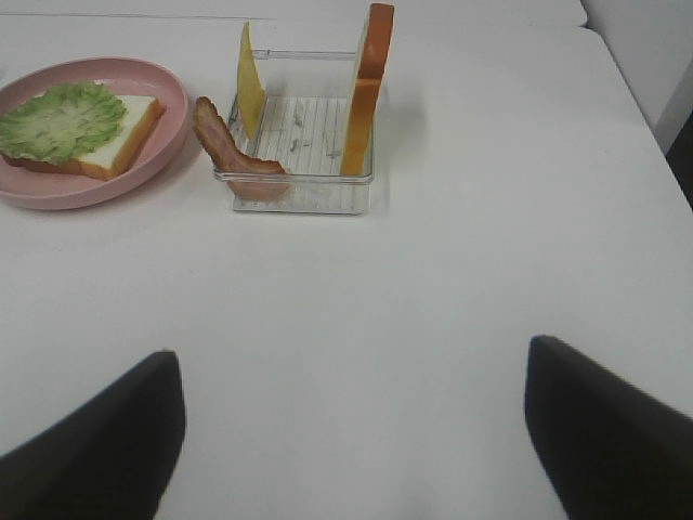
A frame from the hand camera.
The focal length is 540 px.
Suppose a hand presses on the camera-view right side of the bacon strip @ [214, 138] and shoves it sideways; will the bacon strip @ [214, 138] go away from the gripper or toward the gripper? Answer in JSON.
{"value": "away from the gripper"}
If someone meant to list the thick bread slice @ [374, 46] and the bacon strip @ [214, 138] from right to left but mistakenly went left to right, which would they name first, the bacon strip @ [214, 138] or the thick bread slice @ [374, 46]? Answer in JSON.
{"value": "the bacon strip"}
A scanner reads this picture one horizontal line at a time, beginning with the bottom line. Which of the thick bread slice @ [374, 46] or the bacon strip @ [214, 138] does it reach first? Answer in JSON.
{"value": "the bacon strip"}
